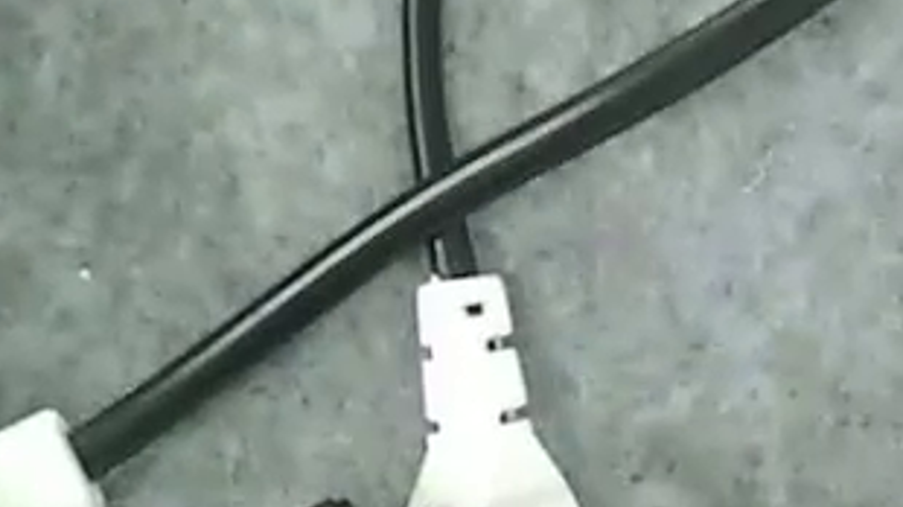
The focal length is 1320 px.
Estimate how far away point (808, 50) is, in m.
0.148
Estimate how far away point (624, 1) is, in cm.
14.5
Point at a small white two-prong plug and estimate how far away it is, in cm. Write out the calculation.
Pixel: (487, 412)
Endpoints: (410, 499), (543, 448)
Apparent size = √((543 − 410)² + (499 − 448)²) = 142 px
True size ≈ 1.6 cm
Distance from the camera = focal length × true size ÷ apparent size = 1320 × 1.6 ÷ 142 = 14.9 cm
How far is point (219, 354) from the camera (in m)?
0.142
